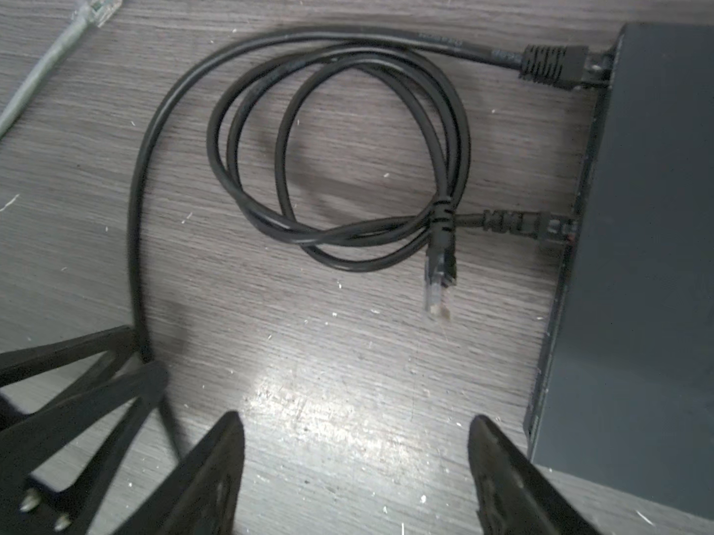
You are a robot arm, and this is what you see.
between the coil at (x=338, y=148) and the plug at (x=438, y=276), the one farther from the fingertips is the coil.
the switch at (x=697, y=250) is the destination; in depth from the camera, the coil at (x=338, y=148) goes closer
The gripper is, relative to the switch at (x=697, y=250) in this image, on the left.
Toward the switch at (x=697, y=250), the coil at (x=338, y=148) must move in the image in this vertical direction: down.
